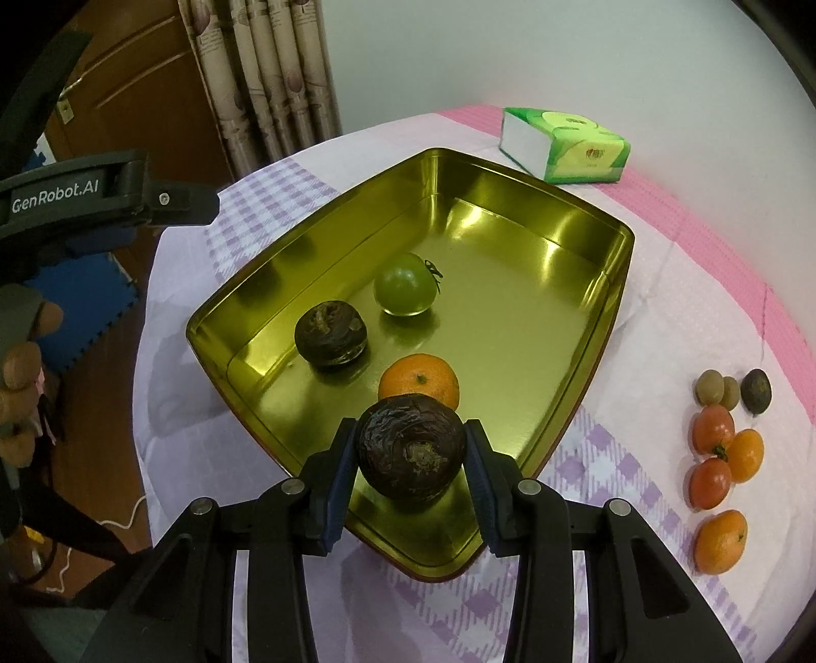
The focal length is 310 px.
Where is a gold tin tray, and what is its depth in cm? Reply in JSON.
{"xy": [534, 263], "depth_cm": 21.1}
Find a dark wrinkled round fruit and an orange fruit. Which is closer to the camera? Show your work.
Dark wrinkled round fruit: at (409, 436), depth ~ 10.1 cm
Orange fruit: at (414, 374), depth ~ 14.0 cm
Comparison: 10.1 < 14.0
Closer: dark wrinkled round fruit
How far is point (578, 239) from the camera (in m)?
0.20
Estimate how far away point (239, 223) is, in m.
0.27
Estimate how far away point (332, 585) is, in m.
0.11
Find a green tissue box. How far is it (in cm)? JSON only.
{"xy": [562, 148], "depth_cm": 23.9}
